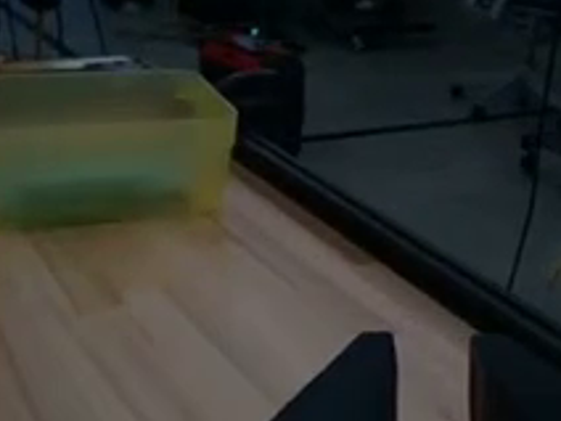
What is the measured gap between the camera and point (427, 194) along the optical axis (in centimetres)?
292.8

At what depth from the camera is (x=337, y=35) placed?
4675mm

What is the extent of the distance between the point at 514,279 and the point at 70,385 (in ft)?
6.87

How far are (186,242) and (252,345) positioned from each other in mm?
122

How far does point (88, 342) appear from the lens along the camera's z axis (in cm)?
42.2

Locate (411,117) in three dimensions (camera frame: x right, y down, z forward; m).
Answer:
(0.570, -0.397, 3.674)

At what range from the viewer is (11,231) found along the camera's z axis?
1.758 feet

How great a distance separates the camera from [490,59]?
14.283ft

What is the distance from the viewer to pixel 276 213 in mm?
584

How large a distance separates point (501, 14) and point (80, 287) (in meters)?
3.61

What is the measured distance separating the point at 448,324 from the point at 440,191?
2549 millimetres

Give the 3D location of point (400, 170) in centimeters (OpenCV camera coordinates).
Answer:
(44.8, -14.5, 313.9)

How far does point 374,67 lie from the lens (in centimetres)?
442.0

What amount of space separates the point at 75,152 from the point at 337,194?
6.70 inches

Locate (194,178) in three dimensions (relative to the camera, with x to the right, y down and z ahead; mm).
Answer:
(-54, -20, 557)

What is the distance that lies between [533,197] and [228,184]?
245.8 centimetres

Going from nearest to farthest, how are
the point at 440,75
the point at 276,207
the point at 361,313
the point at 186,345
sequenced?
the point at 186,345 → the point at 361,313 → the point at 276,207 → the point at 440,75

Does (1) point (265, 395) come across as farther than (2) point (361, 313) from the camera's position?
No

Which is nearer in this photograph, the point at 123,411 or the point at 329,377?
the point at 329,377

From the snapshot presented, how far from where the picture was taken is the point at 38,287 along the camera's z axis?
47.4cm

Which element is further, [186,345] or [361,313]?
[361,313]

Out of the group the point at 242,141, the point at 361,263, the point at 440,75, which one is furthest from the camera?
the point at 440,75

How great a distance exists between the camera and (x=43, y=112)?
0.61m
